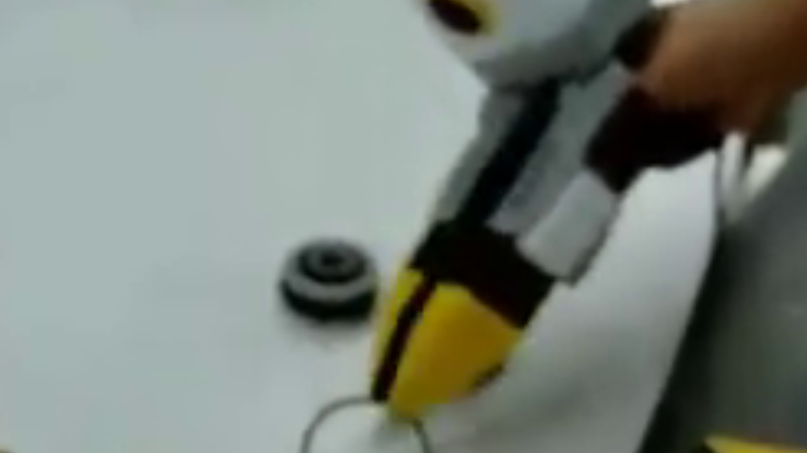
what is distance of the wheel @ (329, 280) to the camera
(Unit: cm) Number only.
29.2
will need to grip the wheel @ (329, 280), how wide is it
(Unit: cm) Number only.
4.0
